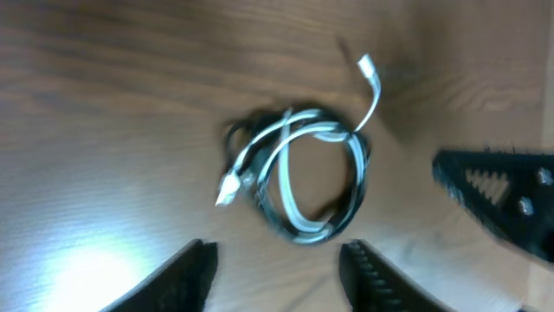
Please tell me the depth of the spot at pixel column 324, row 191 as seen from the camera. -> Maybe 29.7 cm.
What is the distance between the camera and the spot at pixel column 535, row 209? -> I'd say 17.3 cm.
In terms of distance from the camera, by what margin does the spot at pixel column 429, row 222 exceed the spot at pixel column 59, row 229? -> It's 23.0 cm deeper.
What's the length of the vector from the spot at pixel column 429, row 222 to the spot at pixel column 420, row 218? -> Looks like 2.7 cm.
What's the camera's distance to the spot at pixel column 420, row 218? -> 39.7 cm from the camera.
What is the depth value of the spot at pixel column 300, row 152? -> The depth is 27.6 cm.
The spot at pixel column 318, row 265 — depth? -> It's about 30.2 cm away.
